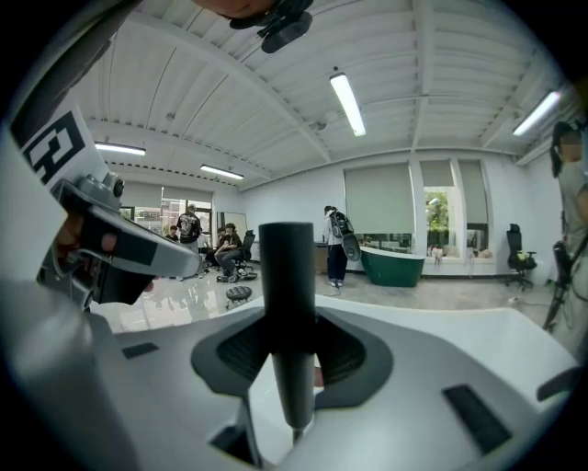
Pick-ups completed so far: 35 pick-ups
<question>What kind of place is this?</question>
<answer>A large indoor room</answer>
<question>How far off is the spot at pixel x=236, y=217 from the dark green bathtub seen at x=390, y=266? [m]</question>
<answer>4.74</answer>
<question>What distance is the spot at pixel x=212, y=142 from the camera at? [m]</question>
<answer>2.29</answer>
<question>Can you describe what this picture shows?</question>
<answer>A fisheye view past a dark gripper shows a bright white room with several people, office chairs, windows with blinds and a green tub by the wall.</answer>
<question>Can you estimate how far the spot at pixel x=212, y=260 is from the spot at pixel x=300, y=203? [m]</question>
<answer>3.15</answer>
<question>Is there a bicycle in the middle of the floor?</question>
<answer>No, there isn't.</answer>
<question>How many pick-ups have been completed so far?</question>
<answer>So far, 35 pick-ups have been completed.</answer>
